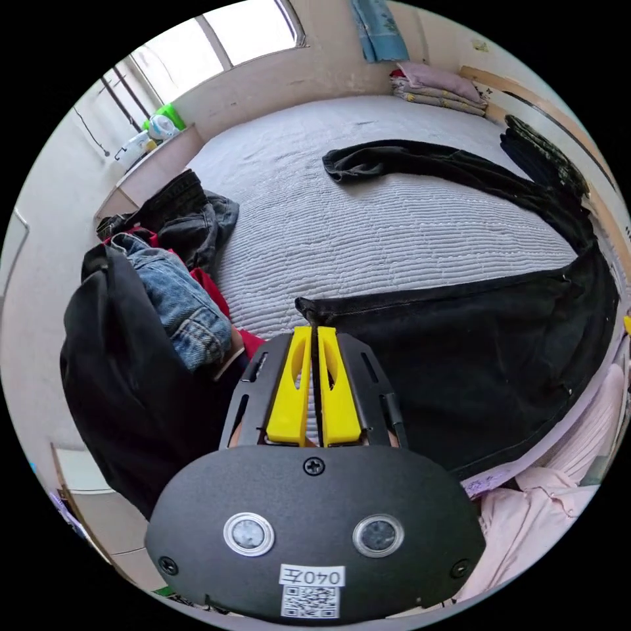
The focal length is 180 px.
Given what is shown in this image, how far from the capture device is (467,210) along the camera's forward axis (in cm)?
29.0

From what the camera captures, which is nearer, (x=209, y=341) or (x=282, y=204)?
(x=209, y=341)

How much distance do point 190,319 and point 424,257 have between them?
0.339 meters

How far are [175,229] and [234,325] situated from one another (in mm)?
269

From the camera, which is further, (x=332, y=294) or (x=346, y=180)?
(x=346, y=180)

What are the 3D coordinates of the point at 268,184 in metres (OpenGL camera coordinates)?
(-0.153, 0.403, -0.449)

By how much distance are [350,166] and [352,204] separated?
0.157 meters

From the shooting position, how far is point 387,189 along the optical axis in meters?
0.349

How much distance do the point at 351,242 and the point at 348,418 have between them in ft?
1.007

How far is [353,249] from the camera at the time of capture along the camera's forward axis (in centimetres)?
30.6

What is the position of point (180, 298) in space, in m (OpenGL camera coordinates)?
(-0.137, 0.021, -0.150)

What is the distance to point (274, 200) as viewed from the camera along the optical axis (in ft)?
1.346

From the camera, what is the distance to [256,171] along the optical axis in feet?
1.666

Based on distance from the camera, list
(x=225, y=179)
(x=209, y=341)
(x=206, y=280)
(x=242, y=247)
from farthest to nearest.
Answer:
(x=225, y=179)
(x=242, y=247)
(x=206, y=280)
(x=209, y=341)

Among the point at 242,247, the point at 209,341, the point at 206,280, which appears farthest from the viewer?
the point at 242,247

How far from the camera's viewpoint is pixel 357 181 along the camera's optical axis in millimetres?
377

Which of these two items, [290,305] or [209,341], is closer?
[209,341]

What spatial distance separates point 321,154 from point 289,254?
44.8 centimetres

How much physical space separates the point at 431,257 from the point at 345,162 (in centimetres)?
35.0

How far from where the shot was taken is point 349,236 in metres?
0.317

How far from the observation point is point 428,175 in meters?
0.348

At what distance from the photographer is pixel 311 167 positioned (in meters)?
0.442

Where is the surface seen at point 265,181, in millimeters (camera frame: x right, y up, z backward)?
(-170, 431, -462)
